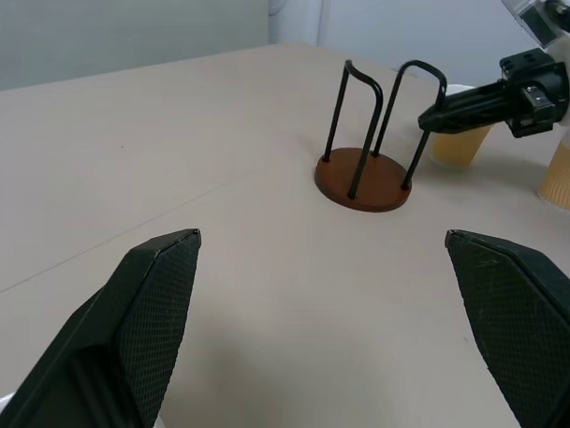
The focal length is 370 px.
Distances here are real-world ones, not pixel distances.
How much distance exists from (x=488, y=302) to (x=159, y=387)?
0.240 feet

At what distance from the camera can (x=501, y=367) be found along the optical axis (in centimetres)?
7.7

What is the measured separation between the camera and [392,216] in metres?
0.34

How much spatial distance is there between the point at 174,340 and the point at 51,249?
25.2 cm

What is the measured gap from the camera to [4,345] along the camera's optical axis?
0.719 feet

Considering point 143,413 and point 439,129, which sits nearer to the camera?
point 143,413

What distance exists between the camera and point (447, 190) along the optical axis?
14.99 inches

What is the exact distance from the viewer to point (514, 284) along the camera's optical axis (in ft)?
0.24

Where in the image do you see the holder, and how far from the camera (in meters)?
(362, 178), 0.377 meters

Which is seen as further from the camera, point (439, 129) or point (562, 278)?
point (439, 129)

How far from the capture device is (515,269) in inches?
2.89

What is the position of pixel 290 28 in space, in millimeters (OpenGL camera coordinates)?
(15, 494, -974)

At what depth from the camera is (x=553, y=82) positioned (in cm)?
28.0

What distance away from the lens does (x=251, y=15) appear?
0.93m

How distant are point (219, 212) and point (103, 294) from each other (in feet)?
0.86

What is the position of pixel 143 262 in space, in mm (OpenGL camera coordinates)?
(-28, -10, -72)

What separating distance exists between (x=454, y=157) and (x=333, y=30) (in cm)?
63.4

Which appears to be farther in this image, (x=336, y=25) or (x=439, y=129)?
(x=336, y=25)
